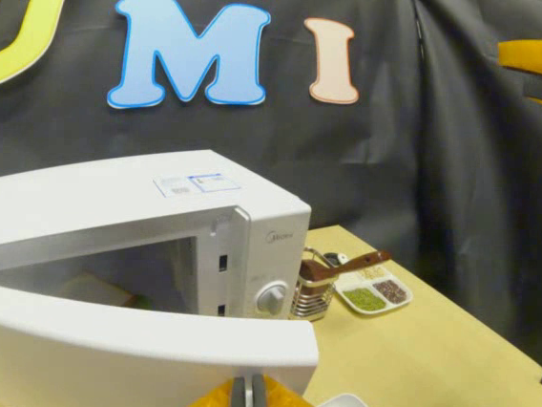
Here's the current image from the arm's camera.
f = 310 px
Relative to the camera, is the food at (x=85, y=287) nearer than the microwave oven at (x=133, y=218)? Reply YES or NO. NO
